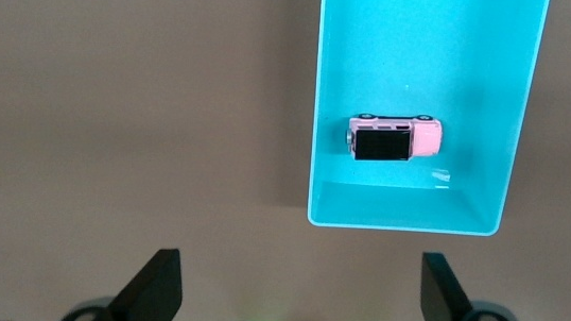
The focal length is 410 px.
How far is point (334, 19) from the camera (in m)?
0.53
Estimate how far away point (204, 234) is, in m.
0.62
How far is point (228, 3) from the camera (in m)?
0.52
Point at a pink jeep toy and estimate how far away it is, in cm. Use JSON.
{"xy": [375, 138], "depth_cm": 52.9}
